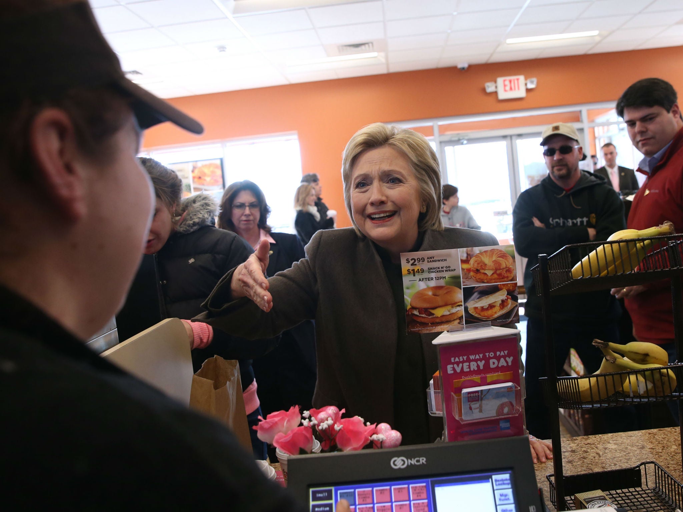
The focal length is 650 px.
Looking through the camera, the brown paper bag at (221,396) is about 122 centimetres away.
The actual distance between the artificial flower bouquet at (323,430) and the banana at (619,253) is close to 60 centimetres.
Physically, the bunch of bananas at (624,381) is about 20 centimetres in length.
